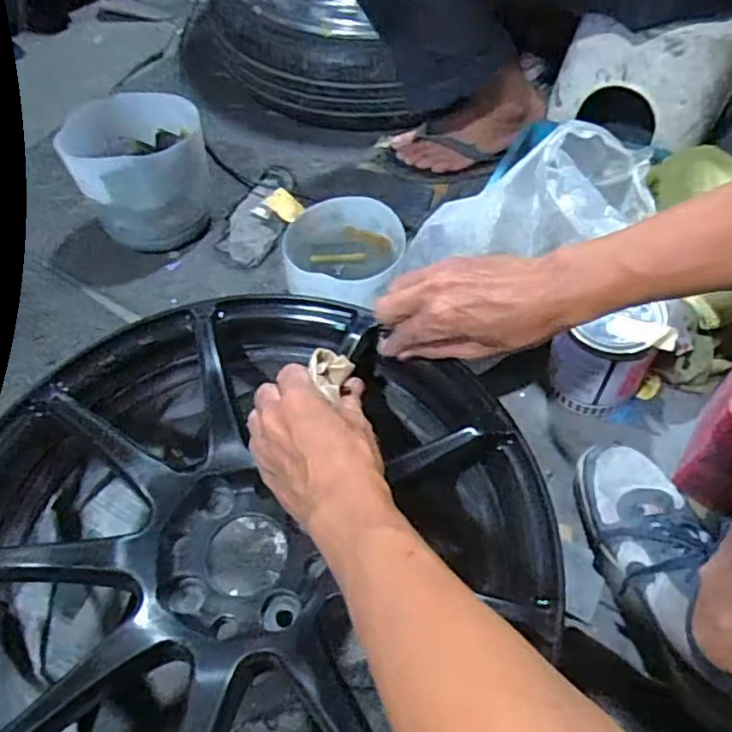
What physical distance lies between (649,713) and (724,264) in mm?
399

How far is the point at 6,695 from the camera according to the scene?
0.415m

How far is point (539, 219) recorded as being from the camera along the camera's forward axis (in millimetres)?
668

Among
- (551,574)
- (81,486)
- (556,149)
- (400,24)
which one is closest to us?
(551,574)

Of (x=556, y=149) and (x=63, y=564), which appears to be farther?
(x=556, y=149)

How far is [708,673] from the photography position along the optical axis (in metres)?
0.497

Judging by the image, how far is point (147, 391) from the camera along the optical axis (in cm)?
53.5

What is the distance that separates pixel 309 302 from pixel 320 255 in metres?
0.264

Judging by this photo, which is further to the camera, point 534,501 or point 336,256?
point 336,256

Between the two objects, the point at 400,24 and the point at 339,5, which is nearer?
the point at 400,24

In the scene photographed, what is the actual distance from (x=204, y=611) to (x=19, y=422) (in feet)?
0.689

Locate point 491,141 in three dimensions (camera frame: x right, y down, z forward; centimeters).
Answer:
(19.4, -34.7, 94.1)

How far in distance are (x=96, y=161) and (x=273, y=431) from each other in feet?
1.551

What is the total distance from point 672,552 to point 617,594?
3.45 inches

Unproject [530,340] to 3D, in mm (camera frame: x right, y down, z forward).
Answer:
(117, -18, 433)

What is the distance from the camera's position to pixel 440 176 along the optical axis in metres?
0.927

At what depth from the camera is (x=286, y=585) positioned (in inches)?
17.28

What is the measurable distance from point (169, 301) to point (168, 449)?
0.791 feet

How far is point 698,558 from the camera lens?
522mm

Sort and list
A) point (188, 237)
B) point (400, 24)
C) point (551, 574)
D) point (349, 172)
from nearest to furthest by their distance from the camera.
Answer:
point (551, 574), point (400, 24), point (188, 237), point (349, 172)

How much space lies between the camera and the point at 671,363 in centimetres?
68.1

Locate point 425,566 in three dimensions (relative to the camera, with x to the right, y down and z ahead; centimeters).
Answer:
(2.8, 9.4, 28.7)

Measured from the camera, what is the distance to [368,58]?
88.0 cm
